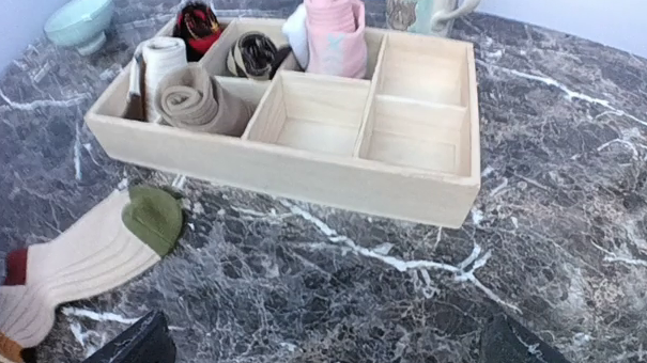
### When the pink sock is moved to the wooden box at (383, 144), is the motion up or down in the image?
down

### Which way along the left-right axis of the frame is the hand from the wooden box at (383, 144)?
left

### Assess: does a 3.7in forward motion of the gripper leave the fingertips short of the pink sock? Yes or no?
Yes

